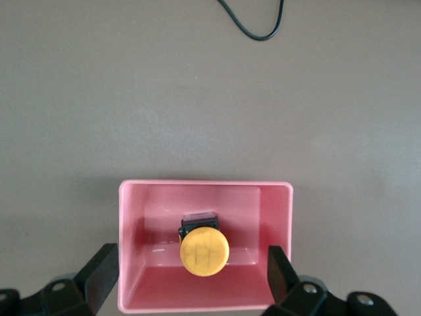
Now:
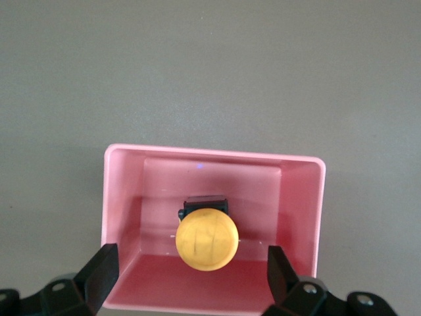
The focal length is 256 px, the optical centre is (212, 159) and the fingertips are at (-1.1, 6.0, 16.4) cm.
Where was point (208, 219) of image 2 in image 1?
[205, 235]
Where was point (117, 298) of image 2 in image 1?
[132, 304]
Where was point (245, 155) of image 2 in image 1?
[229, 182]
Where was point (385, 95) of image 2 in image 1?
[339, 123]
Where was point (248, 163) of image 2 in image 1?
[233, 186]
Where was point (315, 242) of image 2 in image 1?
[288, 247]
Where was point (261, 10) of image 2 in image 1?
[236, 58]
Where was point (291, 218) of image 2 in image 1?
[269, 228]
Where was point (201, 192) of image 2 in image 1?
[195, 210]
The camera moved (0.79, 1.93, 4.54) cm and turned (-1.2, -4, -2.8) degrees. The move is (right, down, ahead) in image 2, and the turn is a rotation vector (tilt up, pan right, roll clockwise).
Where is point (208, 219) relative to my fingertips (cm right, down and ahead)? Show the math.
In image 1: (205, 235)
Lens distortion: small
With the camera's turn undone = (205, 235) rotated by (1.2, 4, 2.8) degrees = (219, 229)
Disparity in x = 219 − 208 = 11 px
Pixels from centre = 219 − 212 = 7 px
Depth = (focal length × move right − pixels from centre × move ahead) / disparity = (256 × 0.79 − 7 × 4.54) / 11 = (202.24 − 31.78) / 11 = 170.46 / 11 = 15.5 cm
Right of the camera = (x − centre x) × depth / focal length = (208 − 212) × 15.5 / 256 = -0.2 cm
Down from the camera = (y − centre y) × depth / focal length = (219 − 159) × 15.5 / 256 = 3.6 cm
Offset = (right, down, depth) − fingertips = (-0.2, 3.6, 15.5) − (-1.1, 6.0, 16.4) = (0.9, -2.4, -0.9) cm
Between the fingers? no
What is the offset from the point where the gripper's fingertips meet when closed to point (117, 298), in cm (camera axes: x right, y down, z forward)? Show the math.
In image 1: (132, 304)
Lens distortion: small
With the camera's turn undone = (132, 304) rotated by (1.2, 4, 2.8) degrees = (145, 291)
Disparity in x = 145 − 117 = 28 px
Pixels from centre = 145 − 212 = -67 px
Depth = (focal length × move right − pixels from centre × move ahead) / disparity = (256 × 0.79 − (-67) × 4.54) / 28 = (202.24 − (-304.18)) / 28 = 506.42 / 28 = 18.1 cm
Right of the camera ≈ -6.8 cm
Down from the camera ≈ 10.0 cm
Offset = (right, down, depth) − fingertips = (-6.8, 10.0, 18.1) − (-1.1, 6.0, 16.4) = (-5.7, 4.0, 1.7) cm
Between the fingers? no
